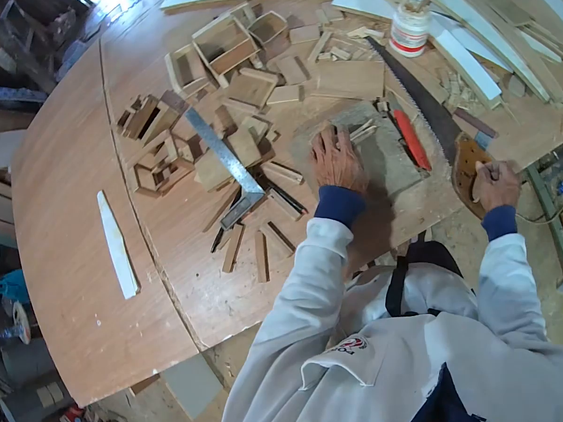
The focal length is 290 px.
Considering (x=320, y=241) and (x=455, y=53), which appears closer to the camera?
(x=320, y=241)

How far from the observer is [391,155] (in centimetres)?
48.4

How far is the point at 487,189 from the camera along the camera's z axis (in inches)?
15.09

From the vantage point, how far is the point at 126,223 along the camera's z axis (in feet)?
2.217

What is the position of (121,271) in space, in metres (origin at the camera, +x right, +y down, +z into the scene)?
(-0.424, 0.142, 0.659)

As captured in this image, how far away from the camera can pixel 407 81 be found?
0.521 metres

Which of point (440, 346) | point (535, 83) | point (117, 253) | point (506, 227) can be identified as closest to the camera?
point (440, 346)

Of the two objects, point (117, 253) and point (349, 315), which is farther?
point (117, 253)

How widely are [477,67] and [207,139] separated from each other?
1.958 feet

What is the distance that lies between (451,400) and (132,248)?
0.724 metres

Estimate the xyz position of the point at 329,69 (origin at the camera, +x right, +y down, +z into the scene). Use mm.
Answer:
(93, -313, 574)

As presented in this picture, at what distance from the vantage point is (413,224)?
50.4 centimetres

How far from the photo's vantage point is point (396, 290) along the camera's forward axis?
39.4cm

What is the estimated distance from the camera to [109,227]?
0.688 meters

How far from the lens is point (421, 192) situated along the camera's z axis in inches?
19.99

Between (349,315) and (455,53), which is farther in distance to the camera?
(455,53)

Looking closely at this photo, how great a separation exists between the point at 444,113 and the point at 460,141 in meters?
0.076

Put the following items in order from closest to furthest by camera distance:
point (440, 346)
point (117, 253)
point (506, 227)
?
1. point (440, 346)
2. point (506, 227)
3. point (117, 253)

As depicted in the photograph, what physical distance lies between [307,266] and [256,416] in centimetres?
22.3

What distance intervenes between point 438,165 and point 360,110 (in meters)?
0.186

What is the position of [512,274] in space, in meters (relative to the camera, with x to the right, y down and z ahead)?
(0.335, 0.085, 0.314)

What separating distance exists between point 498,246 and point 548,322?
139.1 cm

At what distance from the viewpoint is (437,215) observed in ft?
1.619
